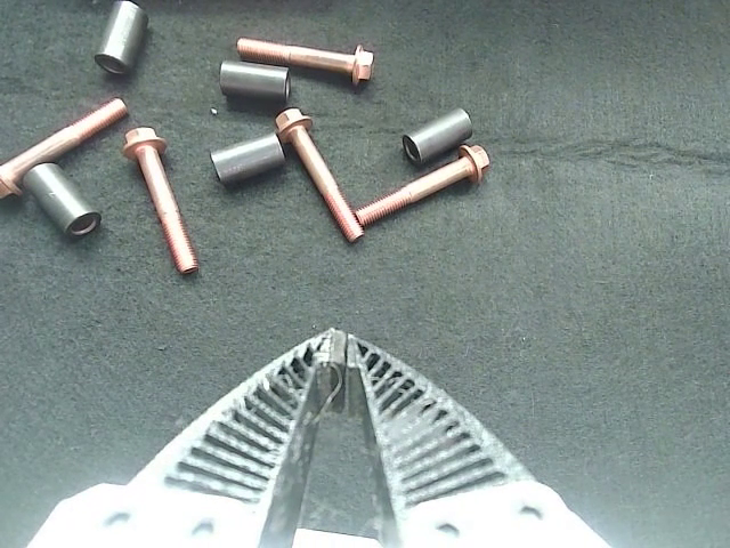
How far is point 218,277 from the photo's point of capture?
0.858 feet

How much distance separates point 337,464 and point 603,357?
0.147 m

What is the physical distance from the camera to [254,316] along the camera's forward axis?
0.847 ft

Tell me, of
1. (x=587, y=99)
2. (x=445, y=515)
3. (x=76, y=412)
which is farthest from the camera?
(x=587, y=99)

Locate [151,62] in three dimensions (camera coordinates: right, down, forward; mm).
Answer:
(-116, -113, 289)

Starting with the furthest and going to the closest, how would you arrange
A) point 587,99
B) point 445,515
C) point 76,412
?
point 587,99 > point 76,412 > point 445,515

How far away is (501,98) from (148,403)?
254 millimetres

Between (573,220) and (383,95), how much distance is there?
13.0cm

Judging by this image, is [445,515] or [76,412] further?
[76,412]

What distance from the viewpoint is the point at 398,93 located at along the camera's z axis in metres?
0.304

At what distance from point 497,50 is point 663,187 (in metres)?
0.127

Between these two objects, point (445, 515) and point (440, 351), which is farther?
point (440, 351)

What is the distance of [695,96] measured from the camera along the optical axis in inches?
12.79

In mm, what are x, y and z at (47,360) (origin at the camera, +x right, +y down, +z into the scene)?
(-143, 43, 239)

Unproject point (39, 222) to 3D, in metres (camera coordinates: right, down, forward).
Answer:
(-0.157, -0.021, 0.255)

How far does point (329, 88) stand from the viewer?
29.9cm

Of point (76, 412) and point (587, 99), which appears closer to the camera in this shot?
point (76, 412)

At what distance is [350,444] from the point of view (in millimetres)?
238

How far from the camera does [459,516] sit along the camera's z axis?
7.6 centimetres

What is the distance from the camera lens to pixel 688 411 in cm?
26.5

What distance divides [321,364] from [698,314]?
0.829ft

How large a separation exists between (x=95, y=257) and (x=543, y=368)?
0.756 ft

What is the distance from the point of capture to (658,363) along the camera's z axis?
0.271m
